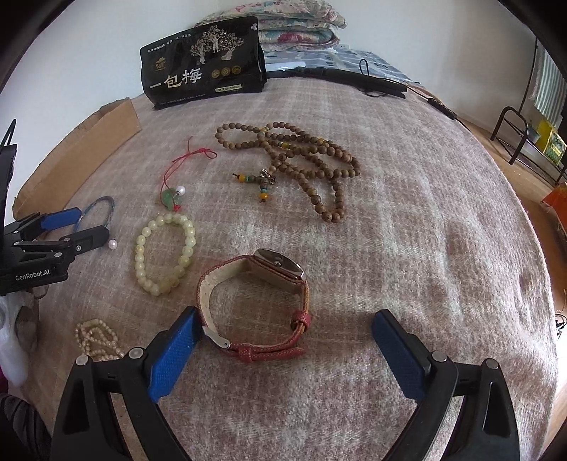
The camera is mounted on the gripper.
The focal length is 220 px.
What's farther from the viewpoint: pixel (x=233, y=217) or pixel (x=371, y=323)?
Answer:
pixel (x=233, y=217)
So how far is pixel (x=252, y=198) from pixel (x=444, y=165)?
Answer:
Close to 20.7 centimetres.
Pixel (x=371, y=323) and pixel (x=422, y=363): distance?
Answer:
Approximately 4.8 centimetres.
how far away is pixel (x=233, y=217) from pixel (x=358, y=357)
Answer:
About 11.9 centimetres.
